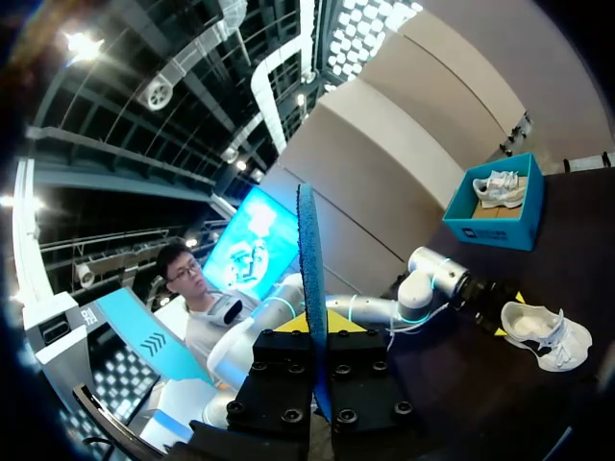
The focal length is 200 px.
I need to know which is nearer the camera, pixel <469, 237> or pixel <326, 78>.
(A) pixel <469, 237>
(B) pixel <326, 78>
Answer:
A
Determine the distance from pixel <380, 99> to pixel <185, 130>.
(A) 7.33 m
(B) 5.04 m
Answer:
B
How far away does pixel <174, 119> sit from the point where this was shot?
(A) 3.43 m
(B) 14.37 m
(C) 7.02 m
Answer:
A
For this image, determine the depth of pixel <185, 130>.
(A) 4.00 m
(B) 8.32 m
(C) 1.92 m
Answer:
A
